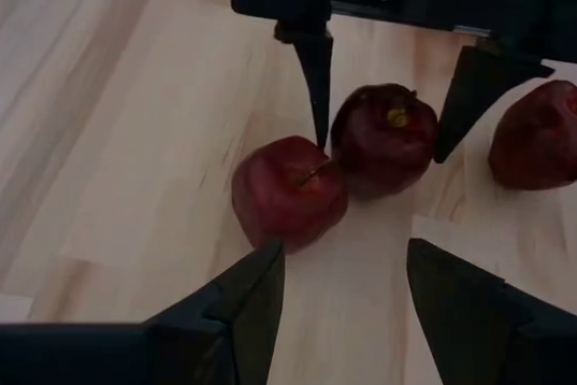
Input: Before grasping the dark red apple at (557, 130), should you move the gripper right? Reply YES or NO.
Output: YES.
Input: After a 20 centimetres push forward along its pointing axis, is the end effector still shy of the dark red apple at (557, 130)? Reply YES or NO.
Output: NO.
